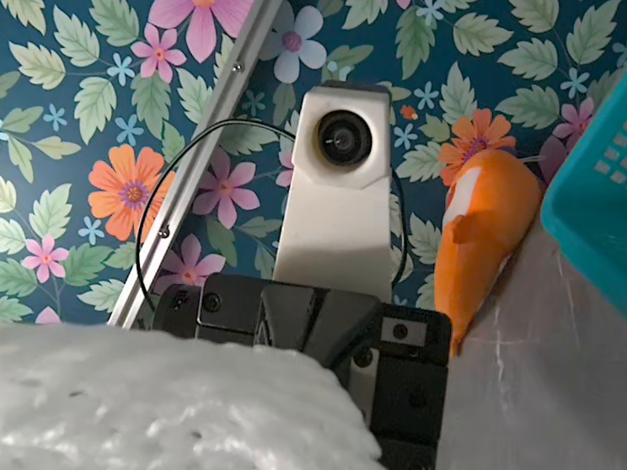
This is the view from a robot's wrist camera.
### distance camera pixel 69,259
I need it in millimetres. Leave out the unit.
739

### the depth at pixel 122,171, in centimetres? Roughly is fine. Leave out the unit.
72

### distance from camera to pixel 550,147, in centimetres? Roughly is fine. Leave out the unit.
76

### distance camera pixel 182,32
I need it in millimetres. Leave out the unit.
688

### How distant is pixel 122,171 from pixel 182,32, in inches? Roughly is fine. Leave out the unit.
7

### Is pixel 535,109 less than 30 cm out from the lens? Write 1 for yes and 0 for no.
0

